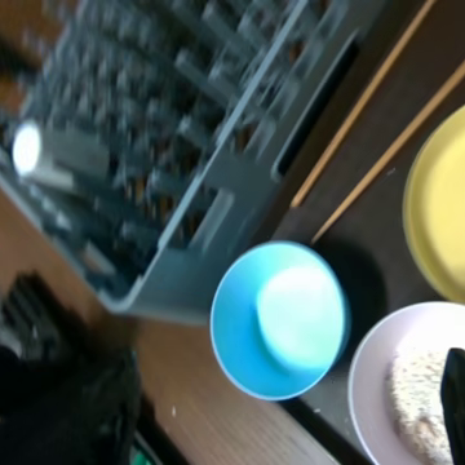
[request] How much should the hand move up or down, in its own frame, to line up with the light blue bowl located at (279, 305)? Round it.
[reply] down 6 inches
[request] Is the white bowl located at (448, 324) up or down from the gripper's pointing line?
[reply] down
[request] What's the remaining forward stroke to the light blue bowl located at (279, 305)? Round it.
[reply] ~10 inches
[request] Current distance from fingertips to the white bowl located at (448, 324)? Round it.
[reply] ~8 inches
